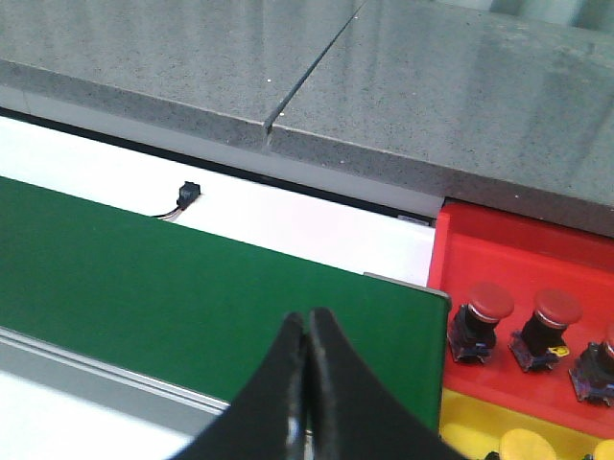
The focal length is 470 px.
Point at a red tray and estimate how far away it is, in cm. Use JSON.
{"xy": [528, 256], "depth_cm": 55.7}
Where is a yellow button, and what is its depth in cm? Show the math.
Location: (521, 445)
Edges: (500, 444), (549, 444)
Span in pixels = 549 - 500 = 49 px
Actual span ~ 3.2 cm
Depth = focal length * actual span / span in pixels = 470 * 3.2 / 49 = 30.7 cm
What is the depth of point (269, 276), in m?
0.411
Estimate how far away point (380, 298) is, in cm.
40.3
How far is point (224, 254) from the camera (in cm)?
42.6
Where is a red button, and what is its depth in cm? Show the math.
Location: (491, 301)
Edges: (478, 284), (504, 317)
Span in pixels = sqrt((504 - 478)**2 + (317 - 284)**2) = 42 px
Actual span ~ 3.4 cm
Depth = focal length * actual span / span in pixels = 470 * 3.4 / 42 = 38.0 cm
